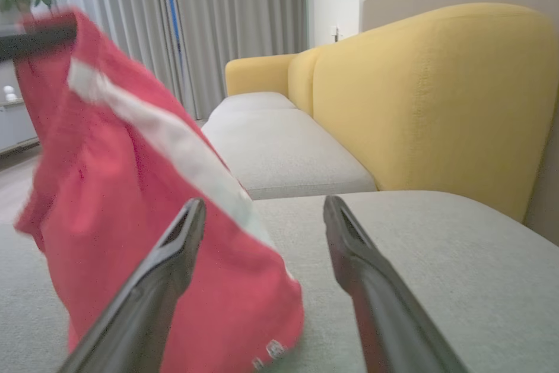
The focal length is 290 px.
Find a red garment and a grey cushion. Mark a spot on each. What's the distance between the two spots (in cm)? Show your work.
Red garment: at (129, 161), depth ≈ 18.4 cm
Grey cushion: at (285, 157), depth ≈ 76.0 cm
Gap across the image ≈ 15.7 cm
Depth gap = 76.0 − 18.4 = 57.6 cm
Distance = √(gap across the image² + depth gap²) = √(15.7² + 57.6²) = 59.7 cm
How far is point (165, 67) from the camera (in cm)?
357.8
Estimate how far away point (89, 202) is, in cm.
17.2
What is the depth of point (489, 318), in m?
0.24
